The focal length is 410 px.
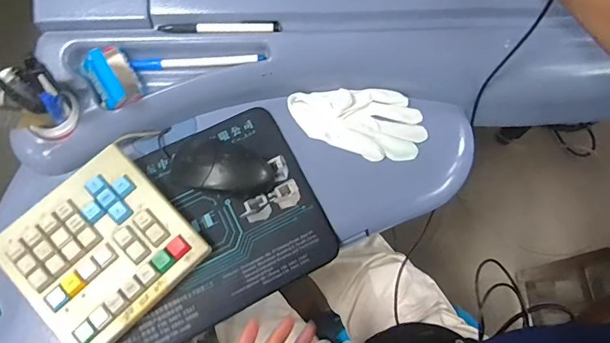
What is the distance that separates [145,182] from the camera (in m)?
0.43

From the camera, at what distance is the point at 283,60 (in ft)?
1.51

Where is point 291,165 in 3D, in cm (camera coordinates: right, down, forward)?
(-1.6, -0.7, 46.7)

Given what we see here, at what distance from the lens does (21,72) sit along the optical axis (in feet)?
1.25

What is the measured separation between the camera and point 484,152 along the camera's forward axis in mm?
1534

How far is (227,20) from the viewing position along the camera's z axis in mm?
449

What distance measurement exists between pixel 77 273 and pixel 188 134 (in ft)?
0.61

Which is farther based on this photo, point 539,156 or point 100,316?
point 539,156

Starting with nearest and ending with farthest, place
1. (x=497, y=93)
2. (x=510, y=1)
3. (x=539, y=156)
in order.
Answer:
1. (x=510, y=1)
2. (x=497, y=93)
3. (x=539, y=156)

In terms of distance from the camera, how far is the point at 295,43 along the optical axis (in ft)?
1.51

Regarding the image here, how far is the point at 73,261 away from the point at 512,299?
1090 millimetres

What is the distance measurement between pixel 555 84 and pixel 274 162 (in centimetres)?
35.0

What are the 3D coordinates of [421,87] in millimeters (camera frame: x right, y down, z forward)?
(138, -100, 482)

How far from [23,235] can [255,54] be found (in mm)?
303

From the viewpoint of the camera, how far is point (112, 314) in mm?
390

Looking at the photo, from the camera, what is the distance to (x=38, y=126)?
434 mm

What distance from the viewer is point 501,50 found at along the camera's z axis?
17.75 inches

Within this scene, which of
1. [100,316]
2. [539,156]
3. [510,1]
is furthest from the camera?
[539,156]

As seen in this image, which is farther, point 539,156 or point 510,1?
point 539,156

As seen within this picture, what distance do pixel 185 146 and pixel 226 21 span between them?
149mm

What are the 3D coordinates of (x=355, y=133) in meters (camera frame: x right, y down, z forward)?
(0.059, -0.044, 0.474)

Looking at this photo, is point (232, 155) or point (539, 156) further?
point (539, 156)

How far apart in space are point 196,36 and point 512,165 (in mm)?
1367
